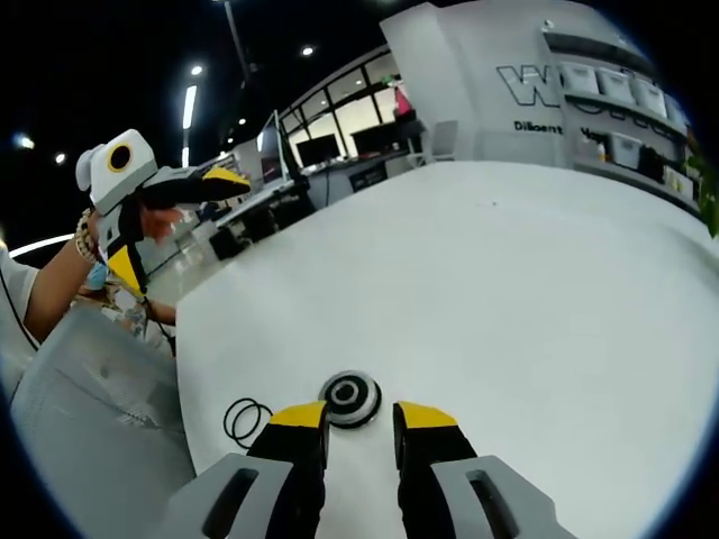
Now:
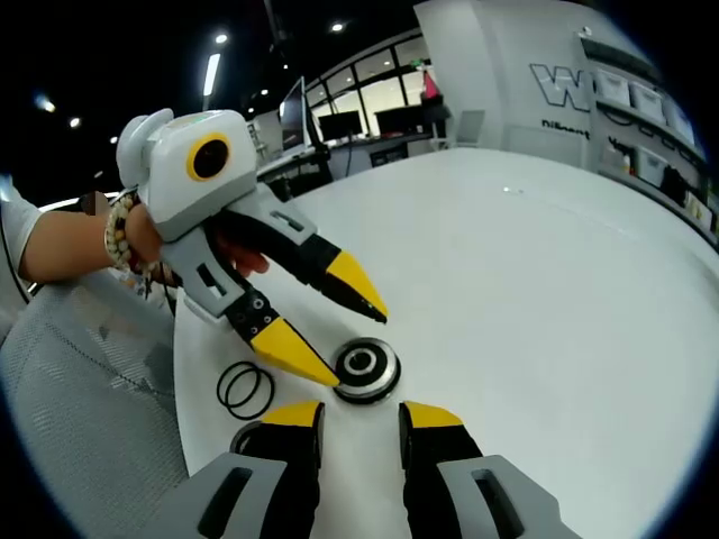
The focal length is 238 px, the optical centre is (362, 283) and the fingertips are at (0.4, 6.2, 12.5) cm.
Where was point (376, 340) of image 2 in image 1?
[359, 372]
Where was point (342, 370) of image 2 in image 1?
[329, 400]
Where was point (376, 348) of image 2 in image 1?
[359, 380]
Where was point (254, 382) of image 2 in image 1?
[256, 416]
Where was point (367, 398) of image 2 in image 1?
[353, 423]
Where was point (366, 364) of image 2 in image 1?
[350, 395]
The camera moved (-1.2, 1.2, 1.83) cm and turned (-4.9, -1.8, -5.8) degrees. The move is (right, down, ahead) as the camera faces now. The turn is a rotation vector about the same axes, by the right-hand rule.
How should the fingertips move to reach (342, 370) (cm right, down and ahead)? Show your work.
Match in image 1: (329, 400)
Lens distortion: too large to triangulate
Depth by eye ≈ 13.1 cm
Right of the camera ≈ -1.2 cm
Down from the camera ≈ 5.0 cm
From the fingertips = (right, down, depth) - fingertips = (-1.2, 5.0, 13.1) - (0.4, 6.2, 12.5) = (-1.6, -1.2, 0.6) cm
Between the fingers? maybe
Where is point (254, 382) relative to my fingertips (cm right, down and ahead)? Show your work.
Match in image 1: (256, 416)
Lens distortion: too large to triangulate
Depth by eye ≈ 15.7 cm
Right of the camera ≈ -8.2 cm
Down from the camera ≈ 7.5 cm
From the fingertips = (right, down, depth) - fingertips = (-8.2, 7.5, 15.7) - (0.4, 6.2, 12.5) = (-8.6, 1.3, 3.2) cm
Between the fingers? no
